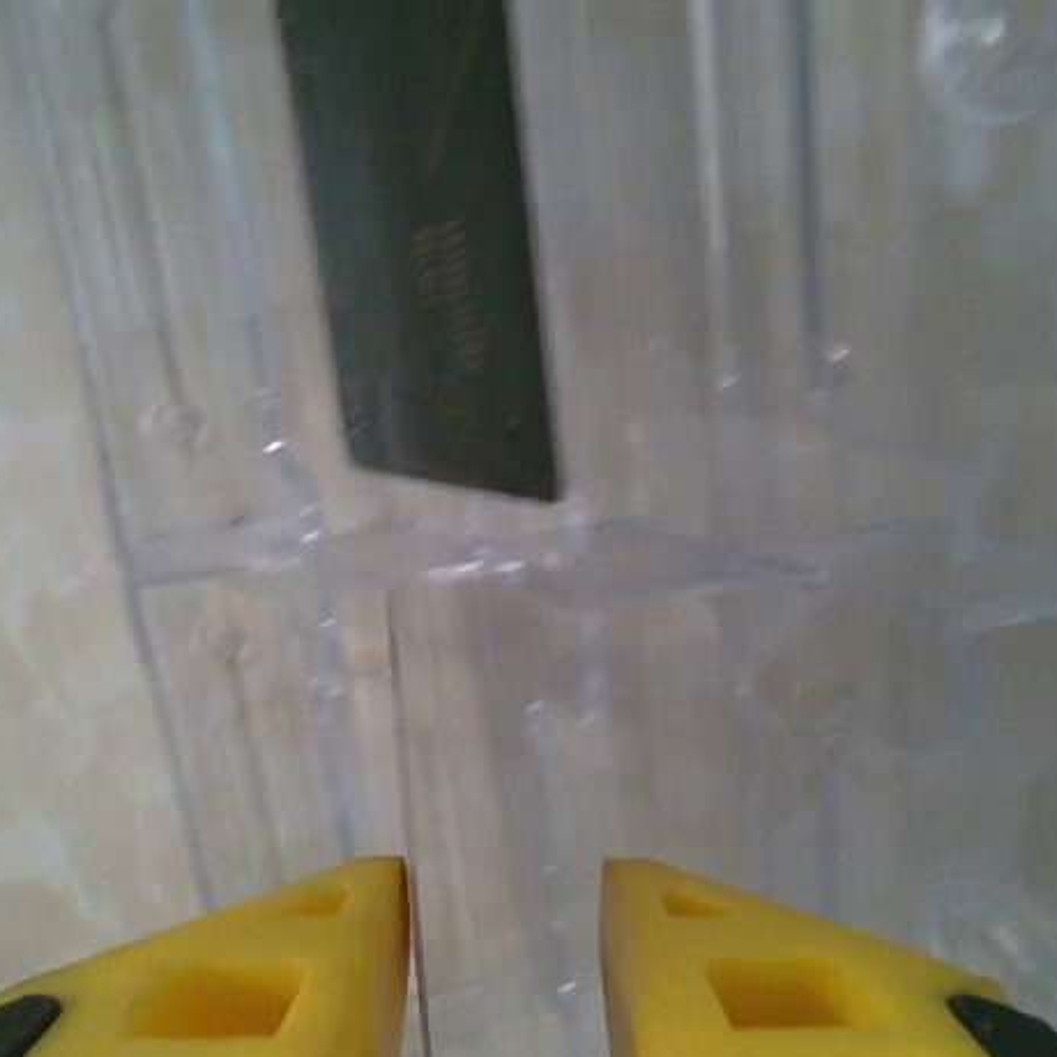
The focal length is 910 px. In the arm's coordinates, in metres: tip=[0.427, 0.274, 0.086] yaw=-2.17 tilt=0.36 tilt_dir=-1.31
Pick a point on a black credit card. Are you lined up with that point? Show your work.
Black credit card: pixel (401, 81)
Spot straight below the gripper: (407, 687)
Offset right in the picture: about -0.008 m
Offset up in the picture: about 0.082 m
Picture right, in the arm's axes = (cos(yaw), sin(yaw)) = (cos(-2.17), sin(-2.17)) = (-0.564, -0.826)
Picture up, in the arm's axes = (-sin(yaw), cos(yaw)) = (0.826, -0.564)
Move = offset right * picture right + offset up * picture up = -0.008 * (-0.564, -0.826) + 0.082 * (0.826, -0.564) = (0.072, -0.040) m
New position = tip + move = (0.427, 0.274) + (0.072, -0.040) = (0.499, 0.234) m
Length of the move = sqrt(0.072^2 + (-0.040)^2) = 0.082 m
Lined up (within 0.02 m)? 0.082 >= 0.02, so no
